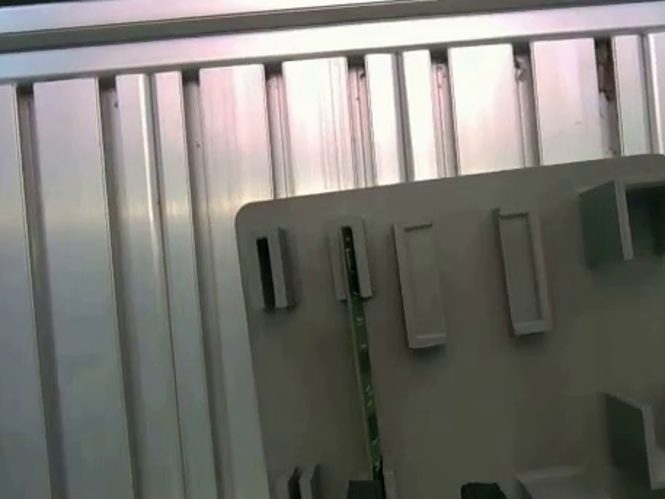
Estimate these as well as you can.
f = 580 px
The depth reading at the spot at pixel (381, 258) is 10 inches.
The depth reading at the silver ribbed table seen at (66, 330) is 11 inches.
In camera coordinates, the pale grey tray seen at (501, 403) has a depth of 10 inches.
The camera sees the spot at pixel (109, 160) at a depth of 11 inches.
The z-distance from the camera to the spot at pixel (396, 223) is 10 inches.
